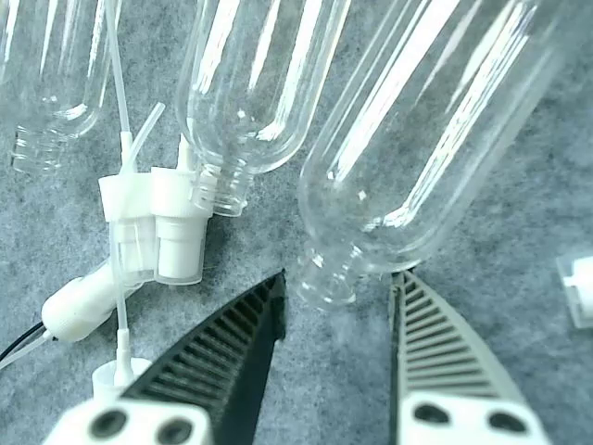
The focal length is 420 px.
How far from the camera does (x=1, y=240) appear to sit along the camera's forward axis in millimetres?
195

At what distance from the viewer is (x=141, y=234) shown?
0.149m

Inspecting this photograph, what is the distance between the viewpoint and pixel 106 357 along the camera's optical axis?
0.169m

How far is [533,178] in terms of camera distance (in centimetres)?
10.3

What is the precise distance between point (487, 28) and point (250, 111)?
0.071m

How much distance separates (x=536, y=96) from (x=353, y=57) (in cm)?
4.8

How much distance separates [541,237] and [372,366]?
0.188ft

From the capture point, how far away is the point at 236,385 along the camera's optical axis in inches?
3.49

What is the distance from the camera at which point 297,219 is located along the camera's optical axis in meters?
0.132

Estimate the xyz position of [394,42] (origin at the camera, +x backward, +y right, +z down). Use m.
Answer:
(-0.115, 0.027, -0.049)

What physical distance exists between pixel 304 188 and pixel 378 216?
0.084 ft

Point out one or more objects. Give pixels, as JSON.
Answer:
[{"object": "clear bottle", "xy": [417, 139]}]

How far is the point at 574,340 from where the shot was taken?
0.335ft

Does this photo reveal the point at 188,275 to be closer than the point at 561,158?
No

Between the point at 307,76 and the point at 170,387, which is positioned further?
the point at 307,76

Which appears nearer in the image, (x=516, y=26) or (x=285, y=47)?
(x=516, y=26)

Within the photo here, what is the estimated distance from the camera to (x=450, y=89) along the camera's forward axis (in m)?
0.110

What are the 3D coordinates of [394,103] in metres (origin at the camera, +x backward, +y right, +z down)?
(-0.117, 0.027, -0.033)
